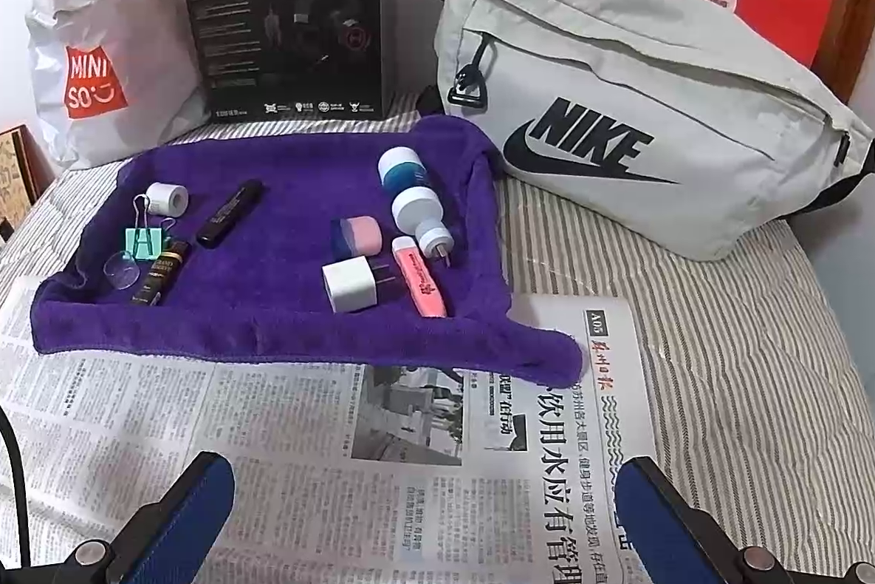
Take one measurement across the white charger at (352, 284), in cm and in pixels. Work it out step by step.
Physical span ≈ 3.0 cm
Endpoints: (327, 292), (374, 278)
Span in the image = √((374 - 327)² + (292 - 278)²) = 49 px
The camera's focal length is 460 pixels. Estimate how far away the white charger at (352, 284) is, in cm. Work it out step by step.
Distance = focal length · physical span / span in the image = 460 · 3.0 / 49 = 28.2 cm
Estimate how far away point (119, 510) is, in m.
0.205
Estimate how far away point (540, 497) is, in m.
0.224
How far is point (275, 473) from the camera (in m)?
0.230
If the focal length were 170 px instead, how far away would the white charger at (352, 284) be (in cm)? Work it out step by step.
Distance = focal length · physical span / span in the image = 170 · 3.0 / 49 = 10.4 cm
